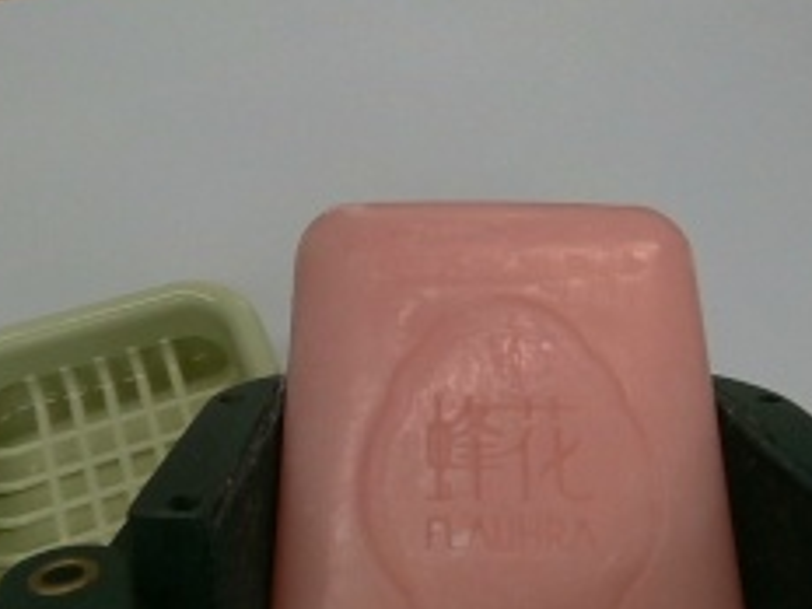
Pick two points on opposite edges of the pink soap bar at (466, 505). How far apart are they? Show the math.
Actual span ≈ 4.8 cm
Endpoints: (281, 505), (726, 505)
Span in pixels = 726 − 281 = 445 px
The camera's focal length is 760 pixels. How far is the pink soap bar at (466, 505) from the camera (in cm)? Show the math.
Depth = focal length × actual span ÷ span in pixels = 760 × 4.8 ÷ 445 = 8.2 cm
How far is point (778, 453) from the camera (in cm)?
7.8
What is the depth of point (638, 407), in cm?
8.4
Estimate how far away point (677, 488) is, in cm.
8.1
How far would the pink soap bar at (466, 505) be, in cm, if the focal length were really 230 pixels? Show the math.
Depth = focal length × actual span ÷ span in pixels = 230 × 4.8 ÷ 445 = 2.5 cm
